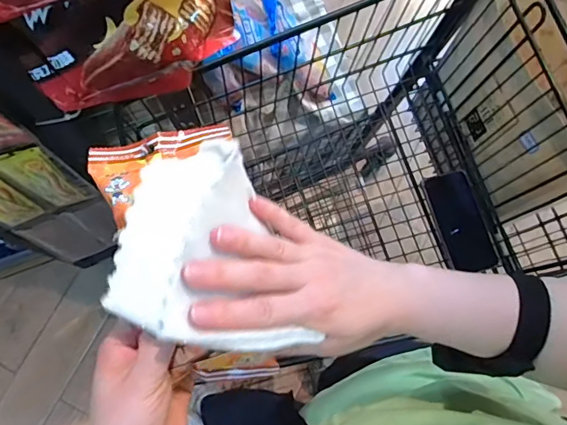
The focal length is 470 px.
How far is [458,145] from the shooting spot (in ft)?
2.669

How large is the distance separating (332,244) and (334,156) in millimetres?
1005

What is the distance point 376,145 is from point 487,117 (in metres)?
0.799

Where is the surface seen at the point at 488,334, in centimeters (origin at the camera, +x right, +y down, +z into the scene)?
(14.7, 8.8, 33.7)

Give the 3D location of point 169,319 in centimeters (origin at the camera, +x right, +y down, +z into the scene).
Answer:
(-6.6, 6.2, 27.2)

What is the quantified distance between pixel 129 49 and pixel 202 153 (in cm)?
21.0

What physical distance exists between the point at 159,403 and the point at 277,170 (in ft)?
3.690

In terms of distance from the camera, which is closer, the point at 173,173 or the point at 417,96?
the point at 173,173

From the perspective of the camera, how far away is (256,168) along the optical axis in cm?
138.1

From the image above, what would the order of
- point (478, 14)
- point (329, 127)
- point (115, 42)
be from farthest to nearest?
1. point (329, 127)
2. point (478, 14)
3. point (115, 42)

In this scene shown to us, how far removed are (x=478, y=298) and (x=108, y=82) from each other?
39.1 centimetres

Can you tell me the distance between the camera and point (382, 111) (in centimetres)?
119.3

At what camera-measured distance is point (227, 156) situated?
11.58 inches

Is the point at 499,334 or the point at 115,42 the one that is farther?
the point at 115,42

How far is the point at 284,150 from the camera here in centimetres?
137.4

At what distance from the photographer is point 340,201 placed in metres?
1.342

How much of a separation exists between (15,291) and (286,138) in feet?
3.295

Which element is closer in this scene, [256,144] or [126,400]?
[126,400]

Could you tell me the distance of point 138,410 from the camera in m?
0.286

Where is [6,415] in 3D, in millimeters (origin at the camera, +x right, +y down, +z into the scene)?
(-867, 637, 1491)

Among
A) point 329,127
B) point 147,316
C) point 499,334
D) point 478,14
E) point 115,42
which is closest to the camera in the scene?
point 147,316

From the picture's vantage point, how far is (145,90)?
57.4 centimetres

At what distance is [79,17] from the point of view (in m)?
0.424
